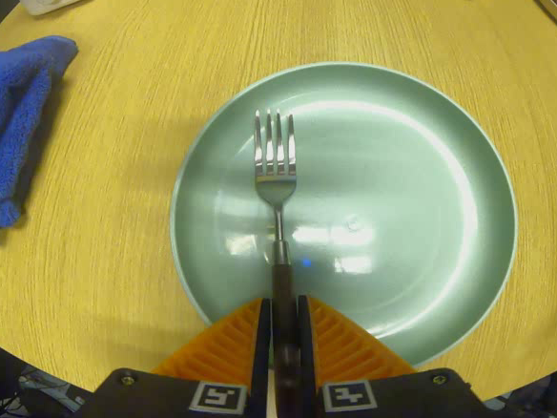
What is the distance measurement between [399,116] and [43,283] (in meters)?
0.299

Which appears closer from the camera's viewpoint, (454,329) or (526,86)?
(454,329)

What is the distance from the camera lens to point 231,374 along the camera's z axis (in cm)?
8.7

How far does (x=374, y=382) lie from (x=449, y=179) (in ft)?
0.546

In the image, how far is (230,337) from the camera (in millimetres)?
112

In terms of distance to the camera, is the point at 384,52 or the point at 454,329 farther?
the point at 384,52

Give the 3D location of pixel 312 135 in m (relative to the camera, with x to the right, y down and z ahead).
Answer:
(0.022, -0.054, 0.190)

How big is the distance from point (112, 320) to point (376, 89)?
10.03 inches

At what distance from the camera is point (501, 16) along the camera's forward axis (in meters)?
0.238

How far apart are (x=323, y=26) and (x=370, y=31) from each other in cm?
4.5

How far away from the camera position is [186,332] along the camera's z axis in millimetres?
174

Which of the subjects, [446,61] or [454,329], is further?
[446,61]

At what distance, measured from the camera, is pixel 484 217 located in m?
0.175

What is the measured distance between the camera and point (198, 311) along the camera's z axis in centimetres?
15.3

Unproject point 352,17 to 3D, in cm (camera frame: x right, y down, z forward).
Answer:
(6.8, -20.1, 22.6)

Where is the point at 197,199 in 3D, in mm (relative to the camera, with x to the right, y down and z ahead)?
(-47, -5, 175)

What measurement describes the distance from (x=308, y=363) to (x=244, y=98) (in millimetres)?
161

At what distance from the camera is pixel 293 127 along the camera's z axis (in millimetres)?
188

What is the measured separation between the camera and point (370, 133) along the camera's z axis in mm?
192

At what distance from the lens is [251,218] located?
182mm
